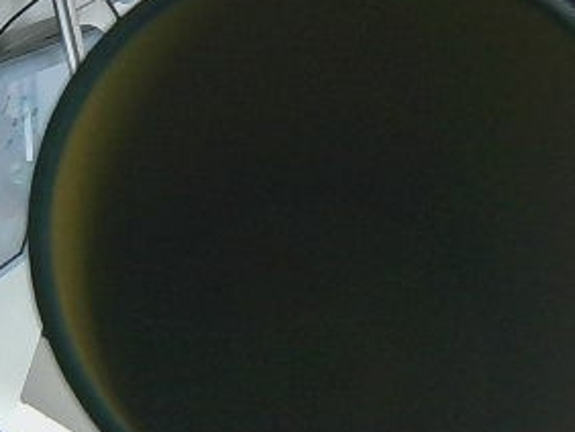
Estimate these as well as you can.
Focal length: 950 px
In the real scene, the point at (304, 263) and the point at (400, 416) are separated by 3.4 cm, point to point.
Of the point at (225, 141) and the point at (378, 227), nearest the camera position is the point at (225, 141).
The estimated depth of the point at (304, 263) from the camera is 16.9 cm.
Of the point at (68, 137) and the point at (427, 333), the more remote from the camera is the point at (427, 333).
